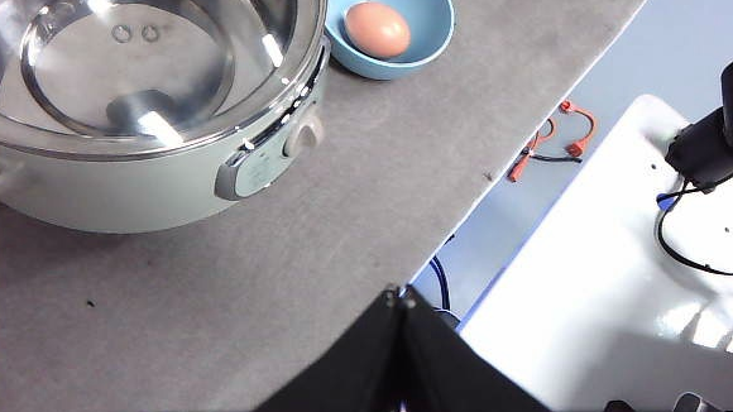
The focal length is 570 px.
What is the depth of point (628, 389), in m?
0.469
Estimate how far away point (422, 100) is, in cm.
50.8
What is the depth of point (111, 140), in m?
0.288
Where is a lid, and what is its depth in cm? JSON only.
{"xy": [128, 53], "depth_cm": 40.5}
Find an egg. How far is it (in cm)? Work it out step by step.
Location: (378, 29)
Opposite edges: (354, 6), (401, 53)
Span in the image = √((401 - 354)² + (53 - 6)²) = 66 px
Actual span ≈ 5.6 cm
Depth = focal length × actual span / span in the image = 570 × 5.6 / 66 = 48.4 cm
